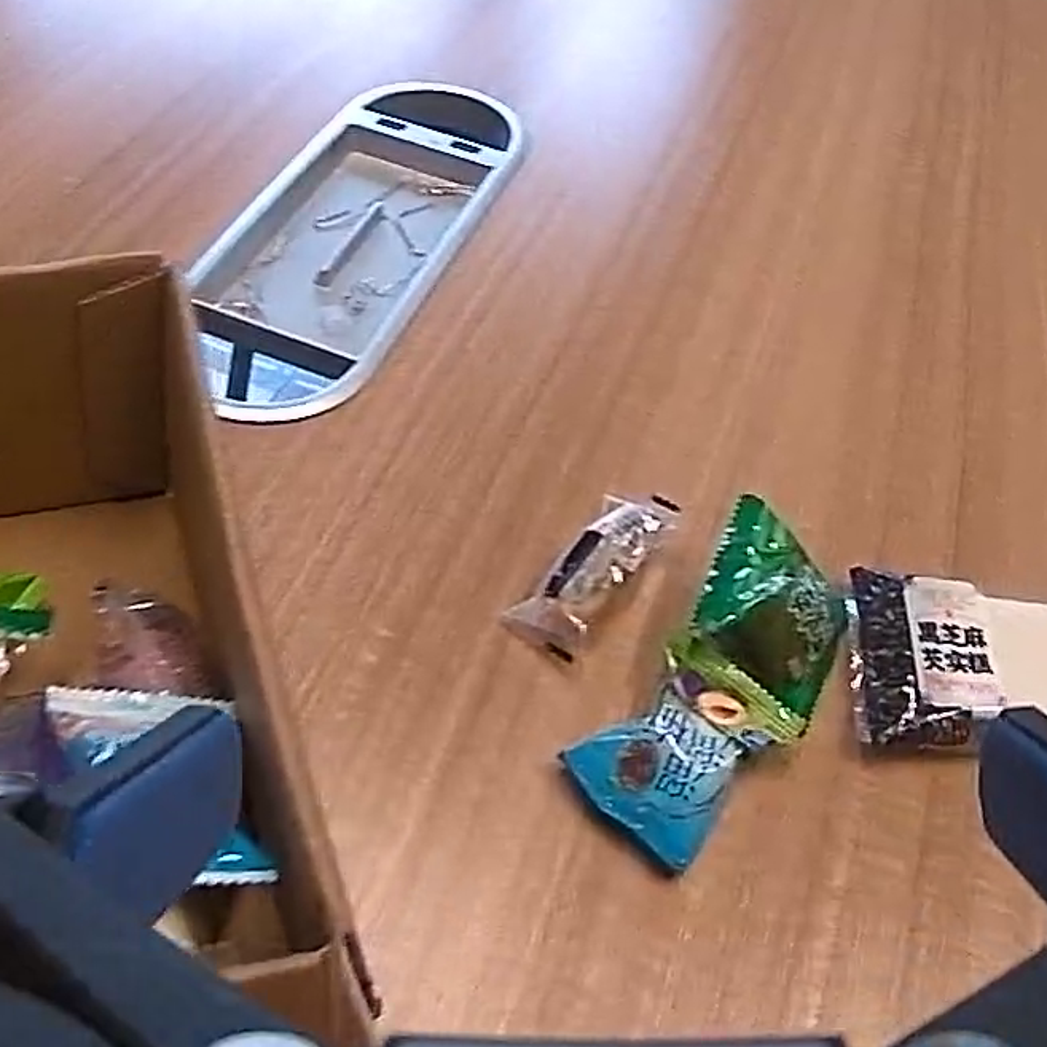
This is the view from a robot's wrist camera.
Q: I'm curious how wide the blue packet near (x=655, y=776) is. Roughly is fine.
A: Just about 0.04 metres.
Q: what depth is the cardboard box near (x=62, y=396) at
Roughly is fine.
A: Maybe 0.32 metres.
Q: How much is the distance from the green packet near (x=752, y=654) to the cardboard box near (x=62, y=396)? Roughly is fine.
A: 0.22 metres
